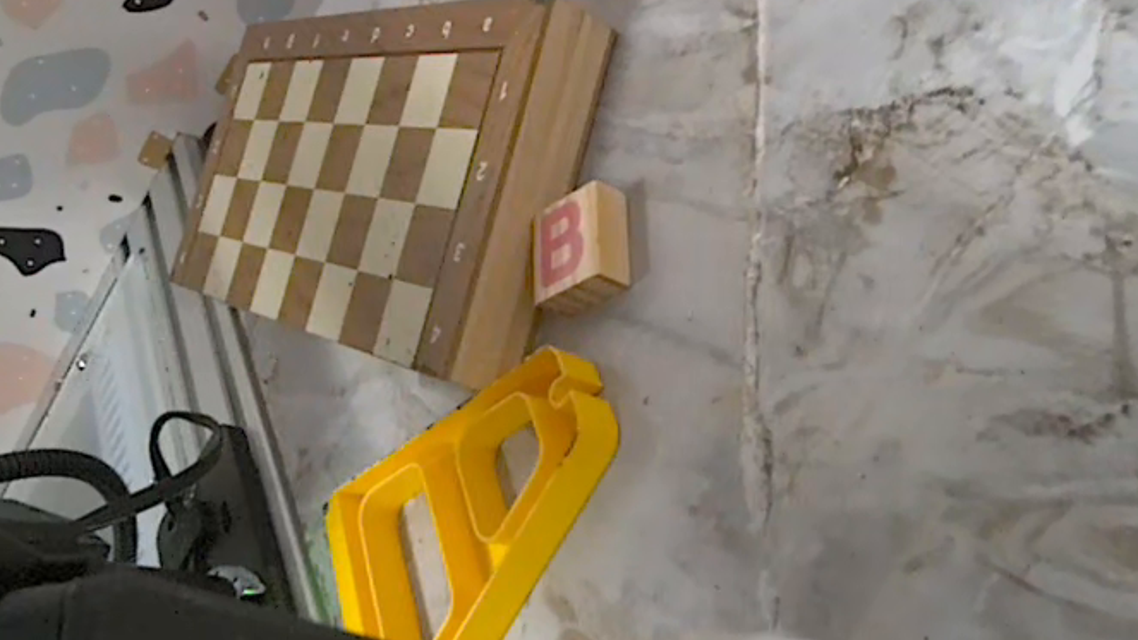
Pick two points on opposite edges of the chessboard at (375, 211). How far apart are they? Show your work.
True span ≈ 11.8 cm
Edges: (336, 340), (439, 5)
Apparent span = √((439 - 336)² + (340 - 5)²) = 350 px
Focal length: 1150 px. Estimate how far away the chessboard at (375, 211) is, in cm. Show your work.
Depth = focal length × true span / apparent span = 1150 × 11.8 / 350 = 38.8 cm
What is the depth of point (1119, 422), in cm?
23.3
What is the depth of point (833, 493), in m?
0.28
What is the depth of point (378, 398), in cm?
43.6
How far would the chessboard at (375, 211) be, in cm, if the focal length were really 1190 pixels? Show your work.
Depth = focal length × true span / apparent span = 1190 × 11.8 / 350 = 40.1 cm
